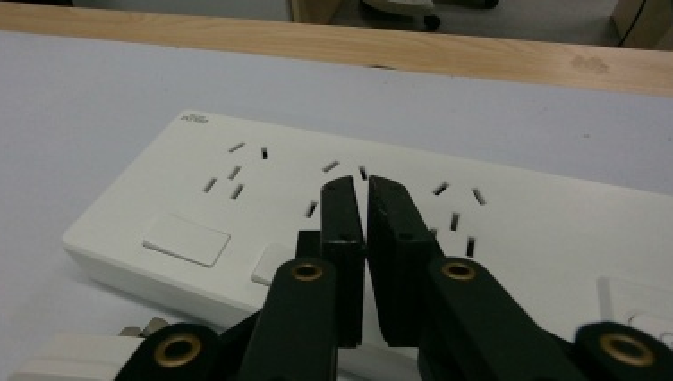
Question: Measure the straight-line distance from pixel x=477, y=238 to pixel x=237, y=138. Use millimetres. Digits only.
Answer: 109

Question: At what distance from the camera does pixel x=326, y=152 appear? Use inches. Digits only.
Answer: 6.5

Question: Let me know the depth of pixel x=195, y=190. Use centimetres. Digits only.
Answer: 15.4

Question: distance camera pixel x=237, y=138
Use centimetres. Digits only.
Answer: 17.4

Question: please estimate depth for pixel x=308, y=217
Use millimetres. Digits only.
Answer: 143

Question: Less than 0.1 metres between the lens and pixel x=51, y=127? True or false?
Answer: false

